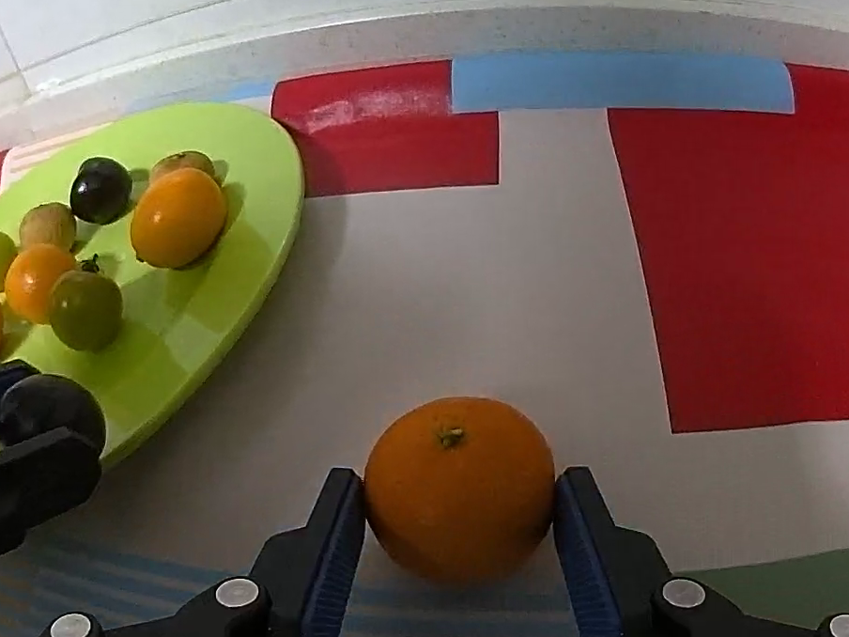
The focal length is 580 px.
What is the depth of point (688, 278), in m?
0.17
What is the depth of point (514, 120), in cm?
23.3
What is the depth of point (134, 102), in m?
0.27
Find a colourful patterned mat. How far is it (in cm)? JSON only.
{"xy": [806, 263], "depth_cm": 17.0}
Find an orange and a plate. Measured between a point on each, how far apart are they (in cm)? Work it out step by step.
Orange: at (459, 502), depth ≈ 10.4 cm
Plate: at (253, 170), depth ≈ 20.7 cm
Offset in the image plane ≈ 12.2 cm
Depth offset = 20.7 - 10.4 = 10.3 cm
Distance = sqrt(offset in the image plane^2 + depth offset^2) = sqrt(12.2^2 + 10.3^2) = 16.0 cm
